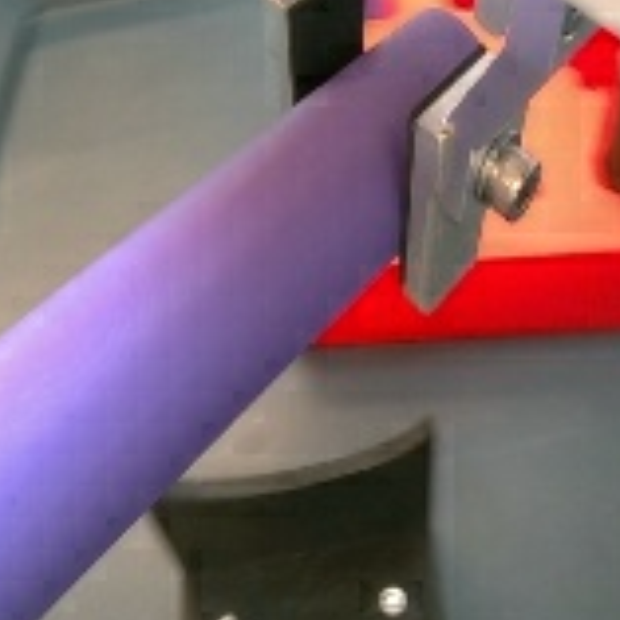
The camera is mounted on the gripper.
What's the z-distance of the rod near (x=132, y=416) from the camera in centimetres?
Answer: 10.7cm
Is the spot at (x=258, y=594) located more distant from the camera compared to the spot at (x=310, y=80)? Write 1 for yes and 0 for no.
Answer: 1
Which is more close to camera, the spot at (x=227, y=495) or the spot at (x=487, y=227)?
Answer: the spot at (x=227, y=495)
what is distance between the rod near (x=132, y=416) and the spot at (x=487, y=227)
I need it in centimetres.
Answer: 24.6cm
Which lies at the greater depth: the spot at (x=254, y=452) or the spot at (x=136, y=475)?
Answer: the spot at (x=254, y=452)
